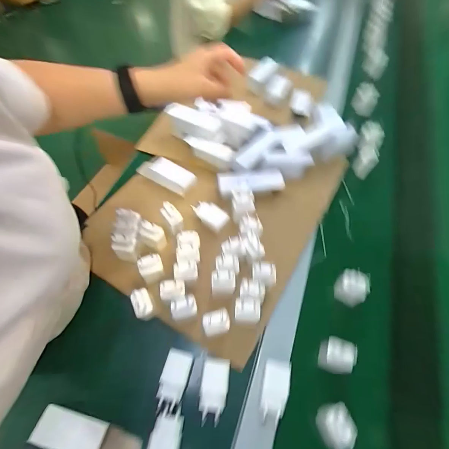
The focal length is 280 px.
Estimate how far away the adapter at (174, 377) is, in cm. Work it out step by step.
Opposite edges: (176, 348), (157, 413)
Physical size ≈ 10.2 cm
Size in the image = √((176 − 157)² + (413 − 348)²) = 68 px
Depth = focal length × physical size / size in the image = 280 × 10.2 / 68 = 42.0 cm
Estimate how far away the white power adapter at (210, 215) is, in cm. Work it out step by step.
Opposite edges: (191, 205), (220, 230)
Physical size ≈ 7.8 cm
Size in the image = √((220 − 191)² + (230 − 205)²) = 38 px
Depth = focal length × physical size / size in the image = 280 × 7.8 / 38 = 57.5 cm
